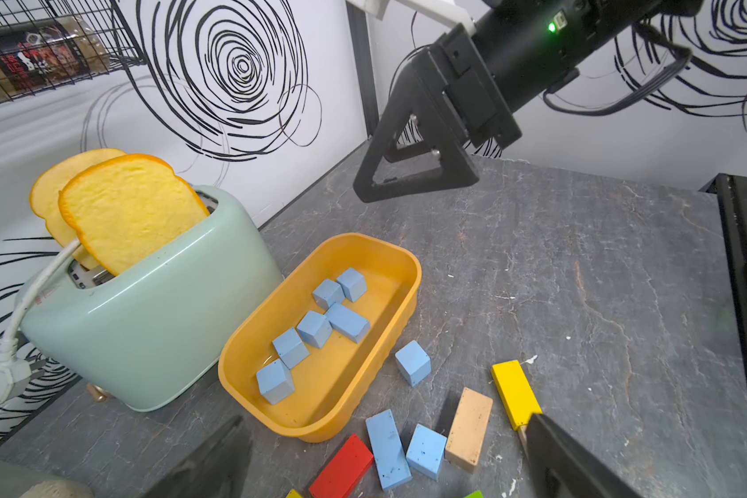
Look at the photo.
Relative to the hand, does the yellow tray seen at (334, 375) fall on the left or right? With the gripper as reference, the yellow tray sits to the left.
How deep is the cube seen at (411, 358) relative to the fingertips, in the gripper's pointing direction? The approach depth from the fingertips to the cube seen at (411, 358) is about 18.7 centimetres.
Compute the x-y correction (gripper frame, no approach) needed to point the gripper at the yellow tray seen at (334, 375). The alignment correction needed for the yellow tray seen at (334, 375) in the tool frame is 6.4 centimetres left and 20.1 centimetres down.
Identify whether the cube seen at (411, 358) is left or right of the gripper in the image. The cube seen at (411, 358) lies to the gripper's right.
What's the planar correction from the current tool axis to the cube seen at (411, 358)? To center the cube seen at (411, 358) on the tool axis, the gripper moves 2.7 centimetres right and 16.3 centimetres down.
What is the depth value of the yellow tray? Seen from the camera, the yellow tray lies at a depth of 36.3 centimetres.
